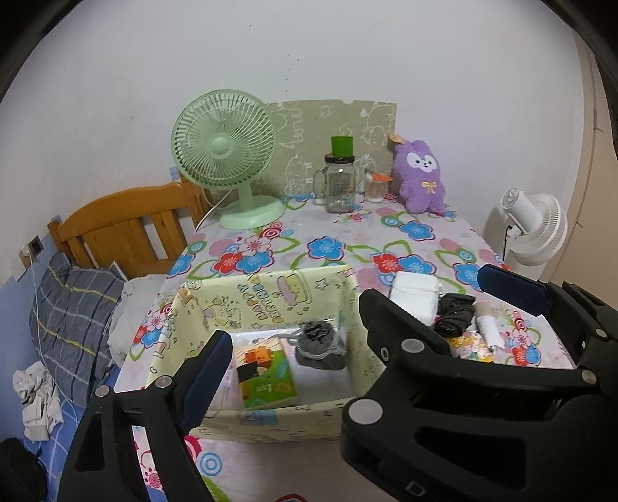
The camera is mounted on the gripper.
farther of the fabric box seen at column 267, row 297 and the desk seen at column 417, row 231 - the desk
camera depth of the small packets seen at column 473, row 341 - 24.0 centimetres
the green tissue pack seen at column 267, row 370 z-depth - 21.8 centimetres
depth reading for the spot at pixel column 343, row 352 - 22.7 centimetres
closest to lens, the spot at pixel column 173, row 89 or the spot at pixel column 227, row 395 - the spot at pixel column 227, row 395
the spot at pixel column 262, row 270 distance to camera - 41.5 centimetres
